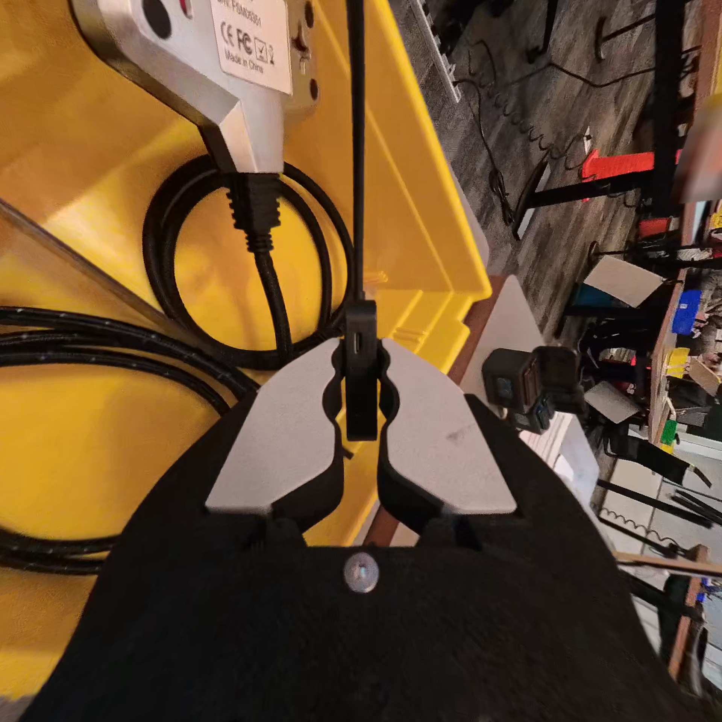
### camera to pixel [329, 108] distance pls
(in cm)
15.7

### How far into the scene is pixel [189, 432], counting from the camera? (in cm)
18.9

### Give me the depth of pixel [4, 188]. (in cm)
12.6

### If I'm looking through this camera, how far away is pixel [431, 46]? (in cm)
116.0

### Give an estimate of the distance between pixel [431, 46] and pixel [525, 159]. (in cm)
94.8

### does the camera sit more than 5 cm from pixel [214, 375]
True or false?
True.

